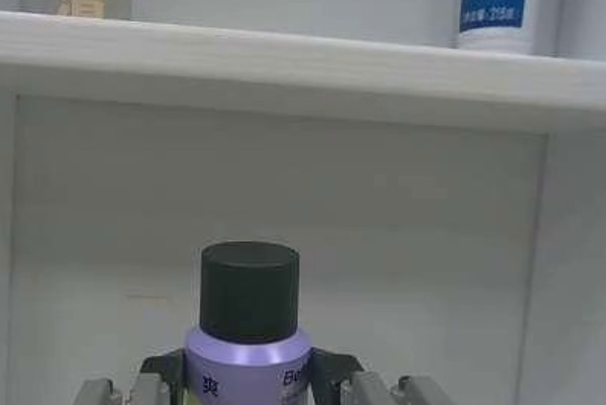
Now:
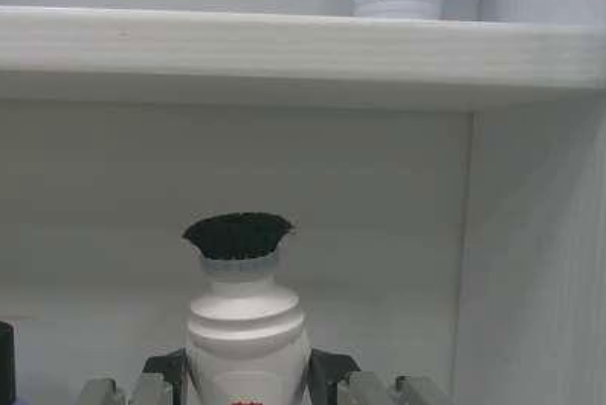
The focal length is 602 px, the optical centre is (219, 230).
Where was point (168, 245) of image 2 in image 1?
[285, 236]
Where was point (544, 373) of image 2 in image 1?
out of view
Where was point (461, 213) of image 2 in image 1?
[532, 218]
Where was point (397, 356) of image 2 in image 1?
[474, 339]
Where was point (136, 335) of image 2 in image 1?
hidden
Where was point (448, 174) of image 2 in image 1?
[522, 185]
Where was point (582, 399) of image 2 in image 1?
out of view
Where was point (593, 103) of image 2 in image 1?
out of view
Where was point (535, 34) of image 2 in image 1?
out of view
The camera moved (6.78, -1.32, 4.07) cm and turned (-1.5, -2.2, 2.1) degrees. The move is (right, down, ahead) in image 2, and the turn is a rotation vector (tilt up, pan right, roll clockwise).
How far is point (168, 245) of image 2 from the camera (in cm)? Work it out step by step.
Same point in image 1: (285, 236)
Lens distortion: small
Corrected for the turn = (285, 236) rotated by (1.5, 2.2, -2.1) degrees = (308, 217)
Disparity in x = 308 - 168 = 140 px
Pixels from centre = 308 - 219 = 89 px
Depth = (focal length * move right - pixels from centre * move ahead) / disparity = (602 * 6.78 - 89 * 4.07) / 140 = (4081.56 - 362.23) / 140 = 3719.33 / 140 = 26.6 cm
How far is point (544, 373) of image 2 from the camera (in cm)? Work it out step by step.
Same point in image 1: out of view, so can't triangulate
Estimated depth ~ 19.3 cm
